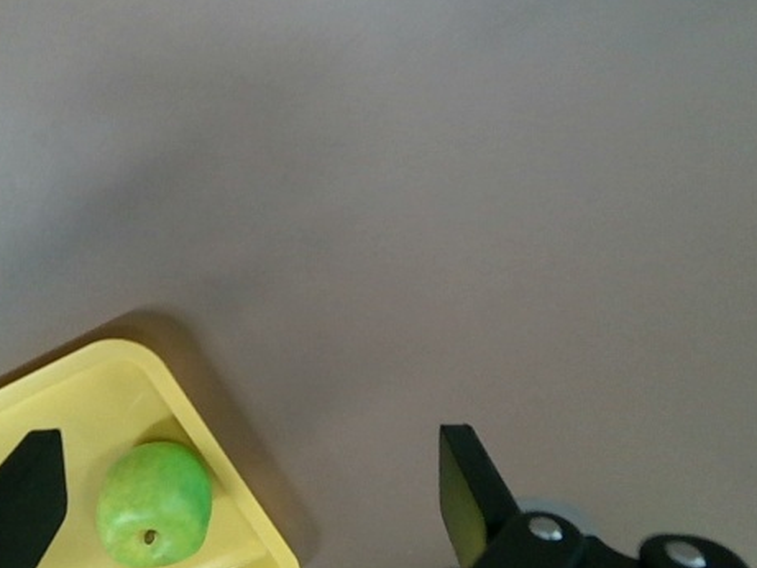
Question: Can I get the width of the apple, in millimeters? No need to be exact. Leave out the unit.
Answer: 77

